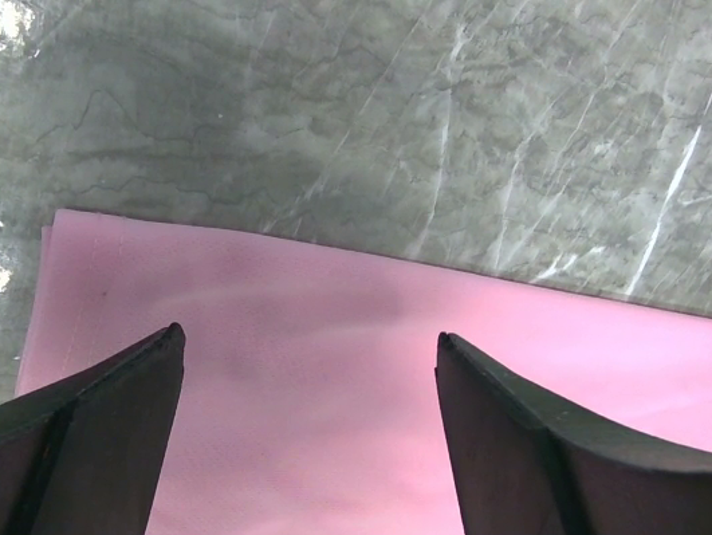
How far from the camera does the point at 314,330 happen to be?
18.4cm

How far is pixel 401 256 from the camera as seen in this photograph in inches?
7.47

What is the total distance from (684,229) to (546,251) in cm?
8.3

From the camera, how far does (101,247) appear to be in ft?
0.477

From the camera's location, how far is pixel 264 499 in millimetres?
200

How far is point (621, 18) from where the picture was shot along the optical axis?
19.6 cm

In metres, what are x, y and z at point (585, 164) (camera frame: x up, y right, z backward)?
(0.041, 0.090, -0.212)

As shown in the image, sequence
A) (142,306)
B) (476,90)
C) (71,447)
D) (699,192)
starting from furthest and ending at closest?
(699,192)
(476,90)
(142,306)
(71,447)

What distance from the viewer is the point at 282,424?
0.630 feet

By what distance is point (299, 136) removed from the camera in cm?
16.0

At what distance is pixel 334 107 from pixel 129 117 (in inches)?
2.34

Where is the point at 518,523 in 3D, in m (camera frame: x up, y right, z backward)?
(-0.042, 0.026, -0.085)

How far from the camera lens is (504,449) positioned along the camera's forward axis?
92 millimetres

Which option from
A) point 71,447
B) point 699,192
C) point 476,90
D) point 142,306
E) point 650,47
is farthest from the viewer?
point 699,192

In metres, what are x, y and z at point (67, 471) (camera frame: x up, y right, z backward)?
(-0.033, -0.047, -0.082)

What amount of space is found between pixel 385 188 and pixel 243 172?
0.049m

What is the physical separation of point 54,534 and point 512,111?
0.179m

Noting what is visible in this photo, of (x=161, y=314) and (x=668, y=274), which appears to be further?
(x=668, y=274)

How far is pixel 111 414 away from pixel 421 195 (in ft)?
0.404

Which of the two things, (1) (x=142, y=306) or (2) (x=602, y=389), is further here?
(2) (x=602, y=389)

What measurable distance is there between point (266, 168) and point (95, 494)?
0.327 feet

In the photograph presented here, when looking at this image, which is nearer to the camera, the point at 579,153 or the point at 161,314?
the point at 161,314

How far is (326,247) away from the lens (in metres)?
0.176
